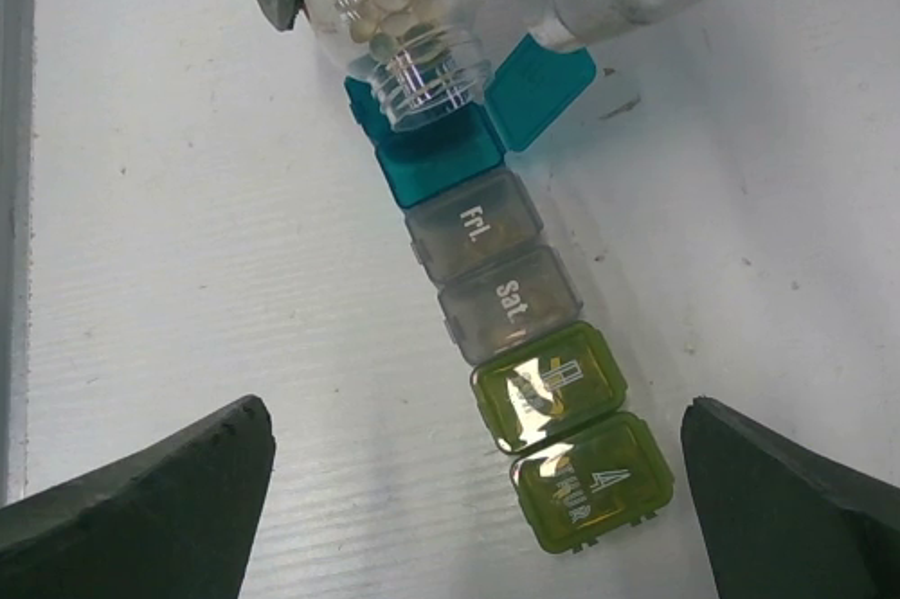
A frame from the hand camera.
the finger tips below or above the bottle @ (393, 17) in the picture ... below
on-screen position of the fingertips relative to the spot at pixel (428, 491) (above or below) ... above
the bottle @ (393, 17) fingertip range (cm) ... 11.7
